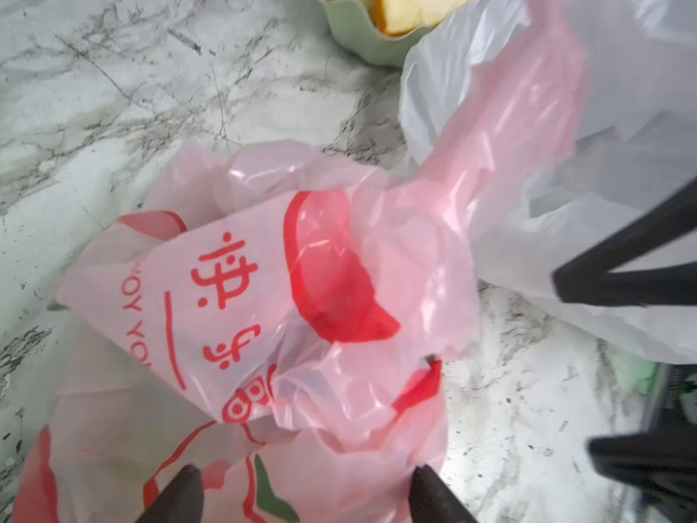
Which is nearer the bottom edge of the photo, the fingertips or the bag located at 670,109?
The fingertips are nearer the bottom of the photo than the bag located at 670,109.
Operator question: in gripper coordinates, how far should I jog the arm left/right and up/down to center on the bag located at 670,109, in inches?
You'd move 11.0 inches to the right and 3.7 inches up.
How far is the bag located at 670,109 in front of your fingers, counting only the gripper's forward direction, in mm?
217 millimeters forward.
